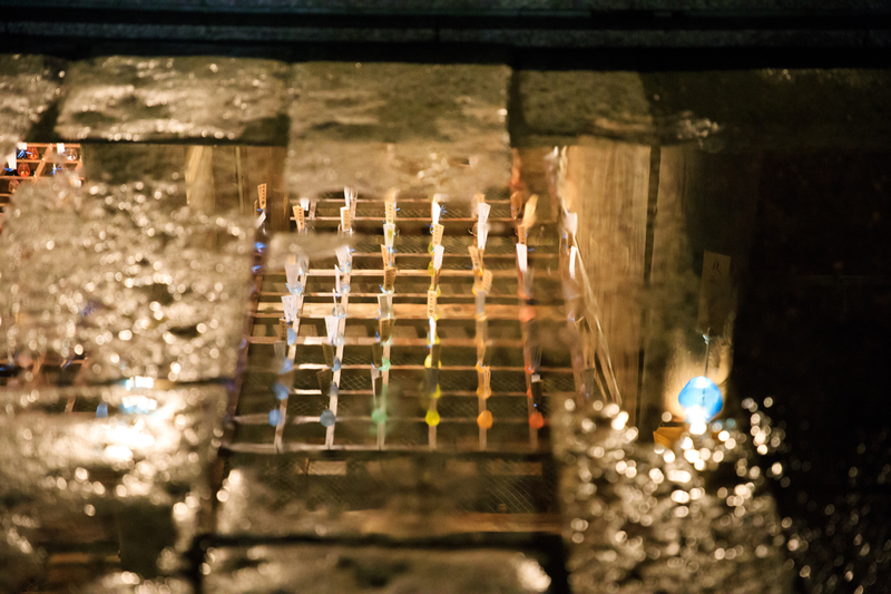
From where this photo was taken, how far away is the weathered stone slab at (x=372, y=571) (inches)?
53.3 in
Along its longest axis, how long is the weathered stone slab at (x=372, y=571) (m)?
0.420 m
